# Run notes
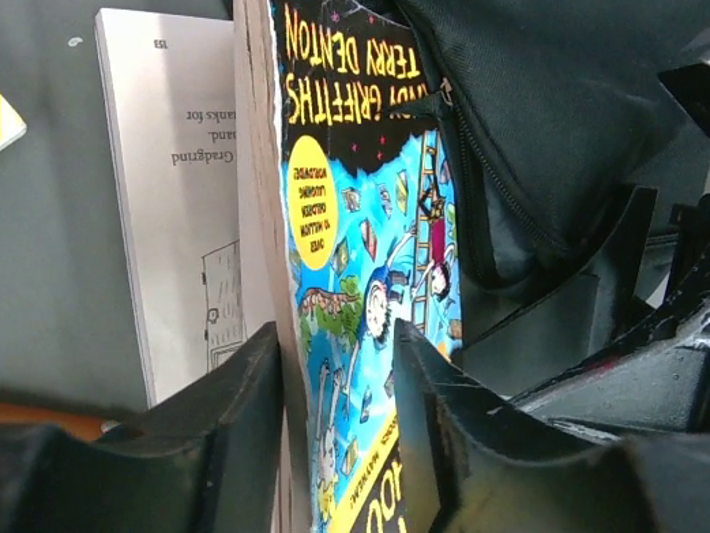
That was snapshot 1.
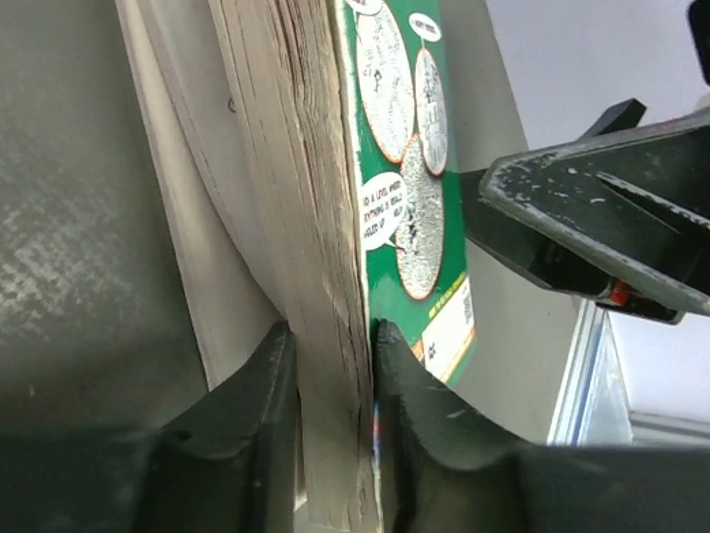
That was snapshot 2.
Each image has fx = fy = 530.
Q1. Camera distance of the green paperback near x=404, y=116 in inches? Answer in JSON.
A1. {"result_in": 7.0}

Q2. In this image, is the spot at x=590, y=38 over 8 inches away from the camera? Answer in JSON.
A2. {"result": true}

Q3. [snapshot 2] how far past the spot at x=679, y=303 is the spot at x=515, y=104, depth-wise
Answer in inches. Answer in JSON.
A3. {"result_in": 7.7}

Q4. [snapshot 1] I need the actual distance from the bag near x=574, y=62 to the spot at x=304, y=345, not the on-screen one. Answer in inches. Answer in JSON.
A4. {"result_in": 7.4}

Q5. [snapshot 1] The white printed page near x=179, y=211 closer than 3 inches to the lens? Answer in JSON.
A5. {"result": false}

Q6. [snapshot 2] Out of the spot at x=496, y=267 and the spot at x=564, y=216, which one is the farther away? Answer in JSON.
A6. {"result": "spot at x=496, y=267"}

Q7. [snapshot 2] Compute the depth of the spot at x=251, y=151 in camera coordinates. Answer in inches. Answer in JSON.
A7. {"result_in": 5.1}

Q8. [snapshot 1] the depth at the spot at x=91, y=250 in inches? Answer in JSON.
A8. {"result_in": 6.2}

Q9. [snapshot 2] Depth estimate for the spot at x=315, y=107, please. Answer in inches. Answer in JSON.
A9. {"result_in": 4.8}

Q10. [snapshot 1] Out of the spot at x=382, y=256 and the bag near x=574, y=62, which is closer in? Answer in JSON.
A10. {"result": "spot at x=382, y=256"}

